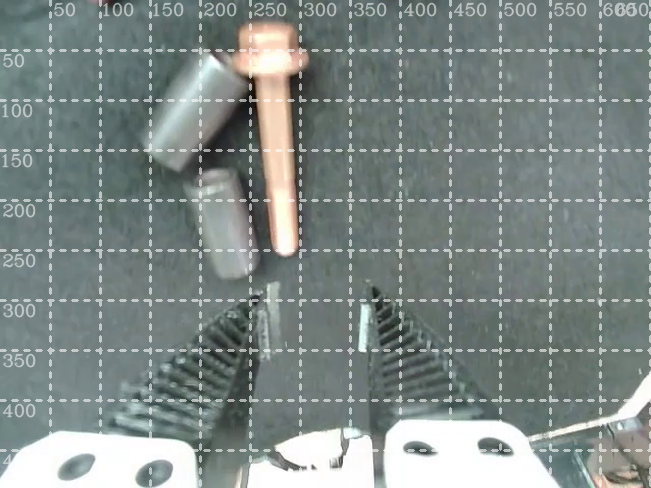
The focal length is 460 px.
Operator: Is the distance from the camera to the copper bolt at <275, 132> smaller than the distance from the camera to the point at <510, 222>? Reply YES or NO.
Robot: YES
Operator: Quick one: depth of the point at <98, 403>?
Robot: 0.213 meters
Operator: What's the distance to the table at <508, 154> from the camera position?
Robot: 0.149 meters
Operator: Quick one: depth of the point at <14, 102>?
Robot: 0.135 meters
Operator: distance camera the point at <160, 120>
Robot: 0.131 meters
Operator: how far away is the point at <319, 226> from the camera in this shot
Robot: 0.161 meters
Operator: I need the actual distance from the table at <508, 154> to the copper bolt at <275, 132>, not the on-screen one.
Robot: 0.075 meters
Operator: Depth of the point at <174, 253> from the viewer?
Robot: 0.165 meters
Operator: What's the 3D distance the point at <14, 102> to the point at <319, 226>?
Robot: 0.100 meters
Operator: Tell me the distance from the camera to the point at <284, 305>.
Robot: 0.182 meters
